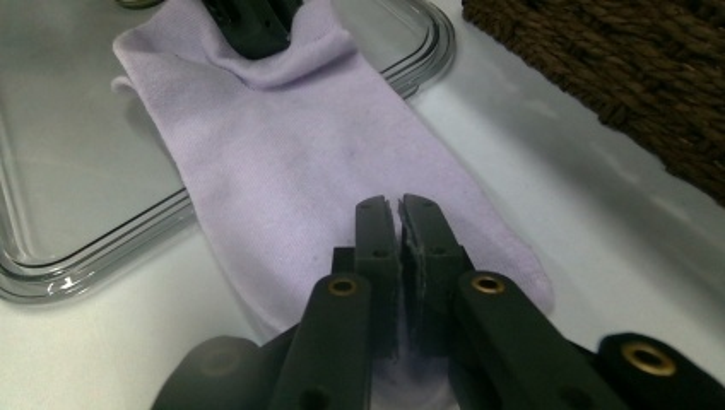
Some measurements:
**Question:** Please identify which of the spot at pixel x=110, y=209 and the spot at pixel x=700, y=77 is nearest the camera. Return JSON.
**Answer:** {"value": "spot at pixel x=700, y=77"}

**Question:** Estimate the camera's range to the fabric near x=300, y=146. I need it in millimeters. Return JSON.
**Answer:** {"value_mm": 123}

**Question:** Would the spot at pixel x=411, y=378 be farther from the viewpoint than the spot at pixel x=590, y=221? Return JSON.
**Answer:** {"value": false}

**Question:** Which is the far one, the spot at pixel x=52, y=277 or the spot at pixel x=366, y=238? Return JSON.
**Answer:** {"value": "spot at pixel x=52, y=277"}

